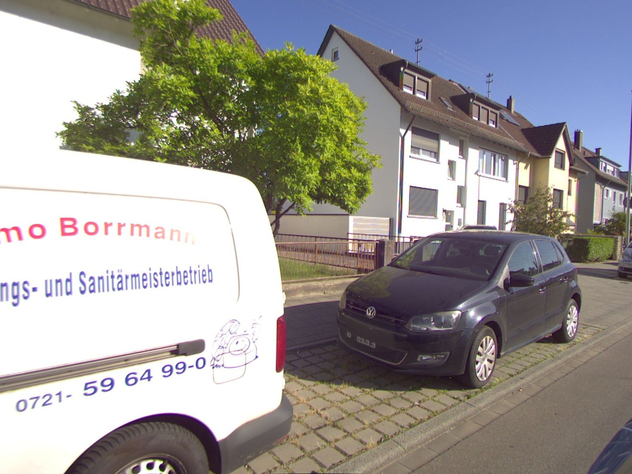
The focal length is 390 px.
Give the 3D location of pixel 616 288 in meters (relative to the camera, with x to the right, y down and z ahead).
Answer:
(7.46, 1.24, 9.64)

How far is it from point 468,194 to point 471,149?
2379 millimetres

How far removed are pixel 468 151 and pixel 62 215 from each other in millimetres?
22468

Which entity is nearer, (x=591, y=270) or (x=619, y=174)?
(x=591, y=270)

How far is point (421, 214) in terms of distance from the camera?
19.0m

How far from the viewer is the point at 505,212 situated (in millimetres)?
24573

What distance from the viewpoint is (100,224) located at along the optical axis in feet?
5.44

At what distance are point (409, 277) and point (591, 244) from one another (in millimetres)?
17050

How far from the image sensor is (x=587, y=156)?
1474 inches

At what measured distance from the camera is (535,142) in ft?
88.8

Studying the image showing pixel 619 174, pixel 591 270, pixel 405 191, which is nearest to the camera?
pixel 591 270

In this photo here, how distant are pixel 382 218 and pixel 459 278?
44.5 ft

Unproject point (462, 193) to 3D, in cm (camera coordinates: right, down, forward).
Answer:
(821, -234, 2173)

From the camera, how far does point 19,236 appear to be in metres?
1.47

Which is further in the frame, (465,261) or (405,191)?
(405,191)

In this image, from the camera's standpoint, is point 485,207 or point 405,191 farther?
point 485,207

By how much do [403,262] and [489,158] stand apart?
80.7 ft

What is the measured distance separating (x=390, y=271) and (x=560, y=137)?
2777 centimetres

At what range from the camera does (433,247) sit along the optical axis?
4.87 metres

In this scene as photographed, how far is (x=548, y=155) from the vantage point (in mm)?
26386

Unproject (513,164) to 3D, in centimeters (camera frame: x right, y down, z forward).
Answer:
(1253, -439, 2466)

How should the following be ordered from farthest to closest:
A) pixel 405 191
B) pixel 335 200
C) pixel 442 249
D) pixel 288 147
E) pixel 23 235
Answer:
1. pixel 405 191
2. pixel 335 200
3. pixel 288 147
4. pixel 442 249
5. pixel 23 235

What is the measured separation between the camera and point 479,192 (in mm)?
22141
